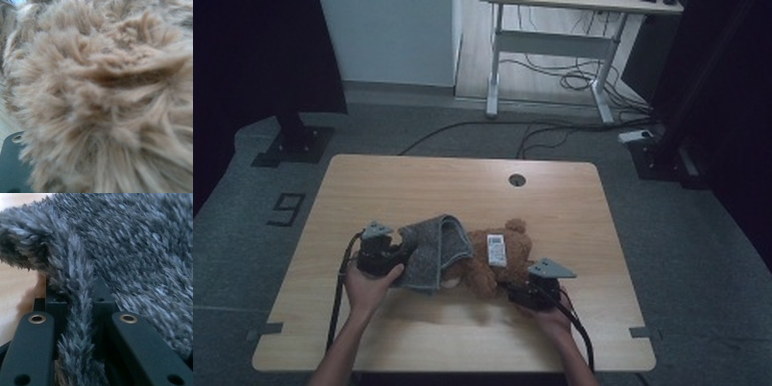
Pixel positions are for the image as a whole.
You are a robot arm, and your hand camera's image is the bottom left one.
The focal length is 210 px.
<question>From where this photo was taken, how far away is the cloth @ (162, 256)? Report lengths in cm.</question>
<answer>Its depth is about 16.0 cm.</answer>
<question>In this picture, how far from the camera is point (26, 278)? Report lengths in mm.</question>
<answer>Roughly 203 mm from the viewpoint.</answer>
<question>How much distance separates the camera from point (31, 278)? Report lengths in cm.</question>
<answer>That's 20.5 cm.</answer>
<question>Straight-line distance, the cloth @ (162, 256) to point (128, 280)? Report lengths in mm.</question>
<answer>Around 30 mm, point to point.</answer>
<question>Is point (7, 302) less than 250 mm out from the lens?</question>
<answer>Yes</answer>
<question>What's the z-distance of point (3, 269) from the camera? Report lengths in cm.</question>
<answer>19.8 cm from the camera.</answer>
